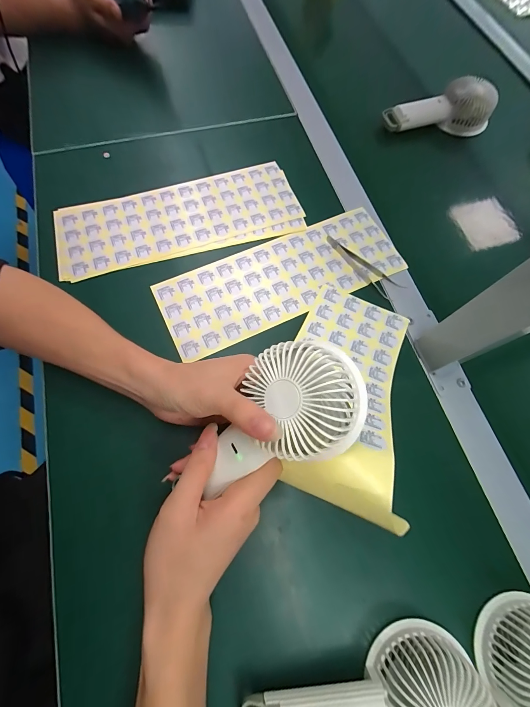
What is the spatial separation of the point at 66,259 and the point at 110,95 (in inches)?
17.63

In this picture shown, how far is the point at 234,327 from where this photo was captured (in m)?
0.33

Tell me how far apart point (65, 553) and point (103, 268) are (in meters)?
0.30

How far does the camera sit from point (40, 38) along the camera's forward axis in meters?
0.51

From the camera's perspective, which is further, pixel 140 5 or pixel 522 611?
pixel 140 5

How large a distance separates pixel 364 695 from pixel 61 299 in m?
0.41

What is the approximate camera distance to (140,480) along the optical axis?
314mm

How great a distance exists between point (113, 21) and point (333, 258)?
518 mm

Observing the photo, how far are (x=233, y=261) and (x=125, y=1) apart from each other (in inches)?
16.95

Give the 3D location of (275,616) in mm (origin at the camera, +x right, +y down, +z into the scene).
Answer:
(10, 242, 266)

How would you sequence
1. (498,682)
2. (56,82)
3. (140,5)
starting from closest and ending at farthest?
(498,682), (140,5), (56,82)

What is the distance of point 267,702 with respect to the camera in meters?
0.21

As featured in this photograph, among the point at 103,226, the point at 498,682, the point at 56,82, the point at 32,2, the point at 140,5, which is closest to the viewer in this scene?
the point at 498,682

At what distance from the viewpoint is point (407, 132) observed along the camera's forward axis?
47.0cm

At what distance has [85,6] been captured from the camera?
448mm

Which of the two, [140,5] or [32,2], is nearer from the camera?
[140,5]

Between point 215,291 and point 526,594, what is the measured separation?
41.5 cm

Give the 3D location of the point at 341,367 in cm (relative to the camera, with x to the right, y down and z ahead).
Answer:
(5.3, 1.0, 20.1)

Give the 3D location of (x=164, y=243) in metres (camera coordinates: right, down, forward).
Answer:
(-0.127, -0.139, 0.366)

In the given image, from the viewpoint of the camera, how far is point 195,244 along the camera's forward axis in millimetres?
368

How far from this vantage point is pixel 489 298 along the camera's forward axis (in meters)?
0.24

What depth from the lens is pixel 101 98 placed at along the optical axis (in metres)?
0.57

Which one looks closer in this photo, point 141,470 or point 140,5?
point 141,470
